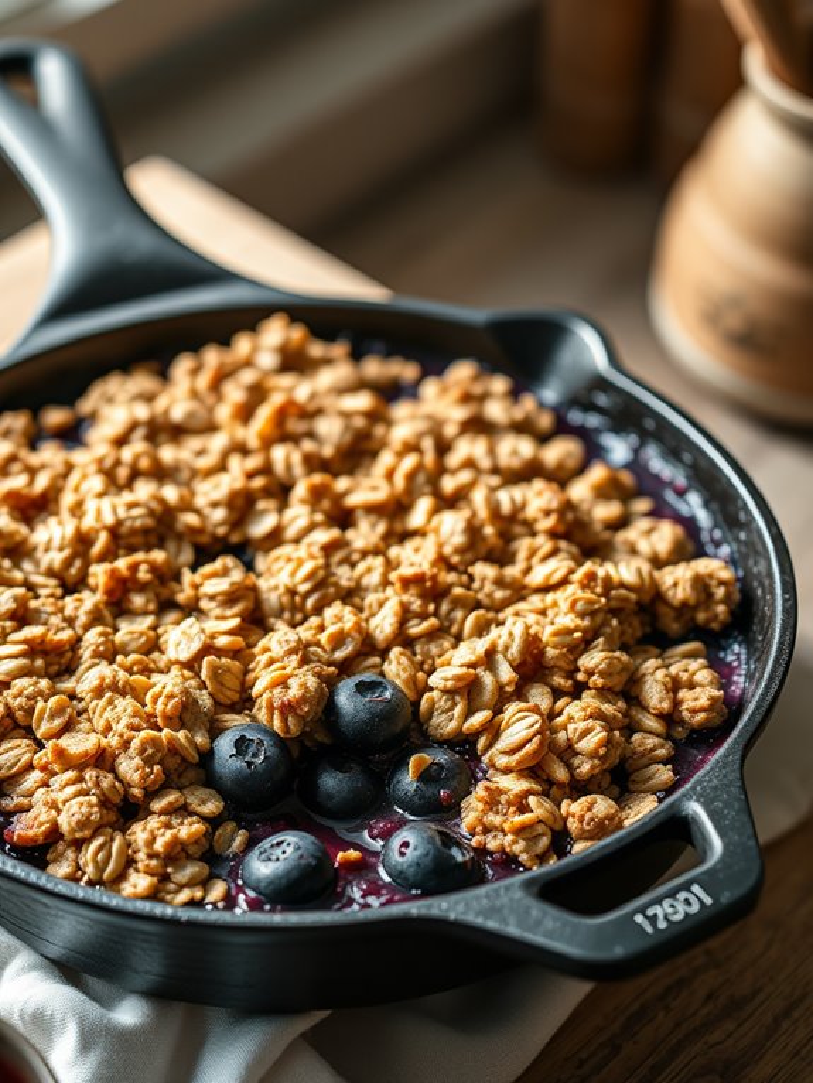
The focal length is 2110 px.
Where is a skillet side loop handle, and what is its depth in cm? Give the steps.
Location: (653, 908)
Endpoints: (526, 956), (758, 846)
Span in pixels = sqrt((758 - 526)^2 + (956 - 846)^2) = 257 px
True span: about 4.0 cm
Depth = focal length * true span / span in pixels = 2110 * 4.0 / 257 = 32.8 cm
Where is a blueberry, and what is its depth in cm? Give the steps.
Location: (429, 860)
Endpoints: (383, 849), (481, 871)
Span in pixels = sqrt((481 - 383)^2 + (871 - 849)^2) = 100 px
True span: about 1.7 cm
Depth = focal length * true span / span in pixels = 2110 * 1.7 / 100 = 35.9 cm
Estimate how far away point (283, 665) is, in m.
0.377
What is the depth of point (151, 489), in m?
0.415
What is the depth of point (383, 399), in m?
0.450
